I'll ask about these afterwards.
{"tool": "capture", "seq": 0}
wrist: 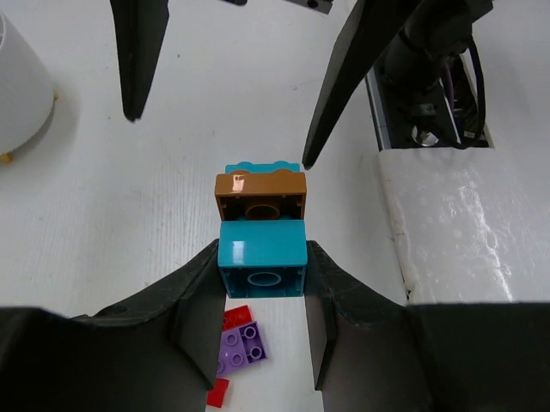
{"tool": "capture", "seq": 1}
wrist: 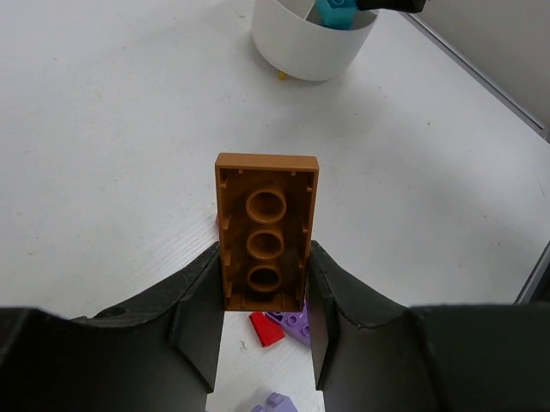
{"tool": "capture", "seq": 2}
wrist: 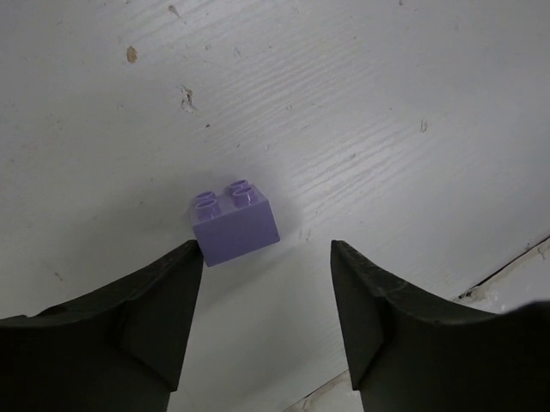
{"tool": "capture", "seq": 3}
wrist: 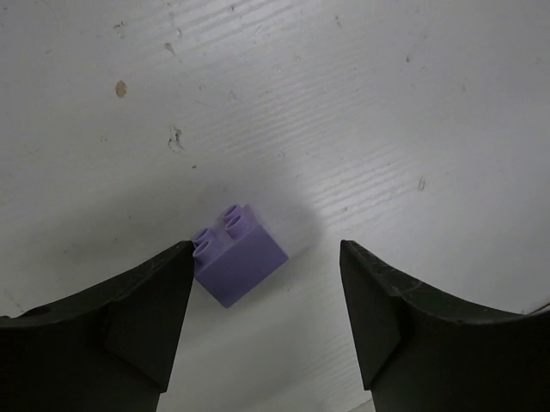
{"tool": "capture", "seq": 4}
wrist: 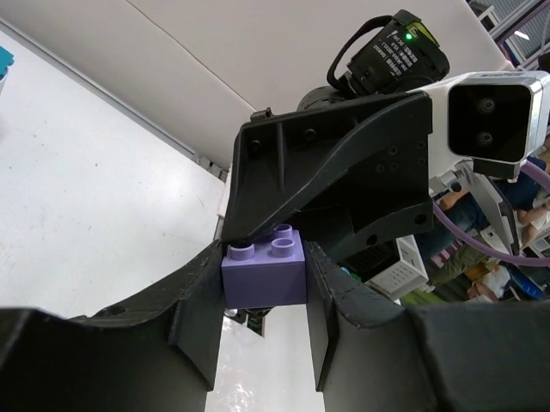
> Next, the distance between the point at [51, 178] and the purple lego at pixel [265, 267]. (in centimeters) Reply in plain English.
Close to 45.4 cm.
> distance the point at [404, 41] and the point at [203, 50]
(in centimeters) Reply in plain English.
About 52.5 cm apart.
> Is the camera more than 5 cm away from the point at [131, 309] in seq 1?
Yes.
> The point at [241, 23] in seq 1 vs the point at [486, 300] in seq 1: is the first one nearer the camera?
No.
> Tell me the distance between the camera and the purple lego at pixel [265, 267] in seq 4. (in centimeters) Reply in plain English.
Its depth is about 12.5 cm.
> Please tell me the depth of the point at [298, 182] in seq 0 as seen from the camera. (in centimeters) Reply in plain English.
12.0 cm, roughly.
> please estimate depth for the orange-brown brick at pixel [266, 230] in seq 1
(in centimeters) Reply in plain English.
11.6 cm.
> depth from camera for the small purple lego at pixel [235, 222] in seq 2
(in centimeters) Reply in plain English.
It's 13.3 cm away.
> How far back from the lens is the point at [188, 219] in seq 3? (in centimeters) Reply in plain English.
About 14.7 cm from the camera.
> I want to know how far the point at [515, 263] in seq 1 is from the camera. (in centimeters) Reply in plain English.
Maybe 41.3 cm.
